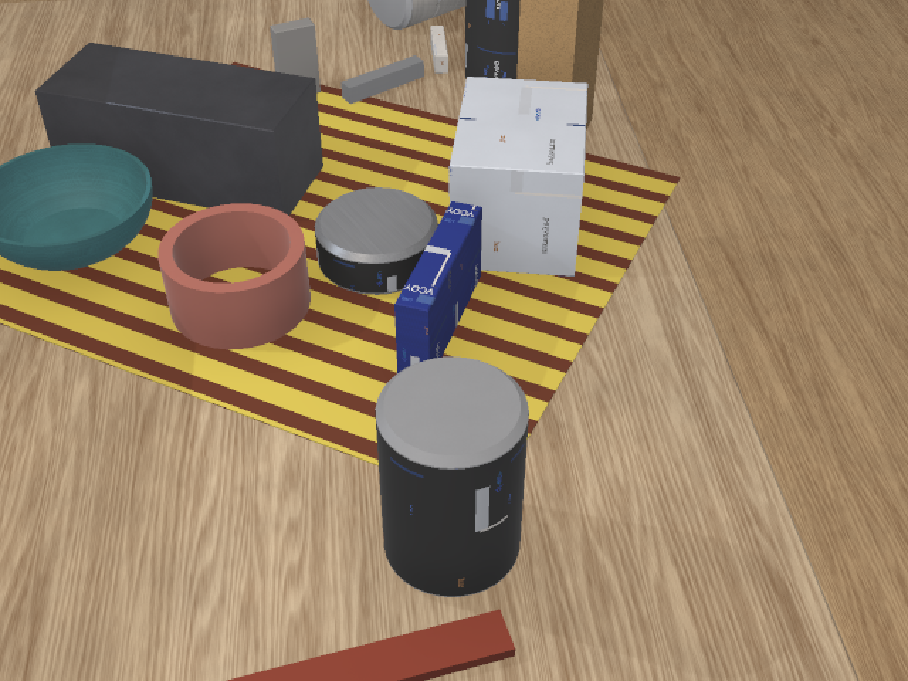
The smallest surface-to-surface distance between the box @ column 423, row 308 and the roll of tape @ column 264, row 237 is 3.1 inches.
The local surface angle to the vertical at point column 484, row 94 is 90°.
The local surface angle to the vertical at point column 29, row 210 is 49°.
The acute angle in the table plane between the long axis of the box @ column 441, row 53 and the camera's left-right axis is 85°.
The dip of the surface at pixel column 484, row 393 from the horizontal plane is 0°.
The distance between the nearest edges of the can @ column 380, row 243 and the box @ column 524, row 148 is 0.3 inches.
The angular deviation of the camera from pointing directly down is 47°.
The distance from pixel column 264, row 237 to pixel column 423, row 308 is 6.3 inches.
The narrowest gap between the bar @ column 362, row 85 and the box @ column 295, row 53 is 0.8 inches.
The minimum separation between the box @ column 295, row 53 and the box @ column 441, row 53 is 4.1 inches.
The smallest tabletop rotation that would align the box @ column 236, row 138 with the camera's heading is 73°.
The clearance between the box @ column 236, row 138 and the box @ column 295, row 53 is 3.2 inches.
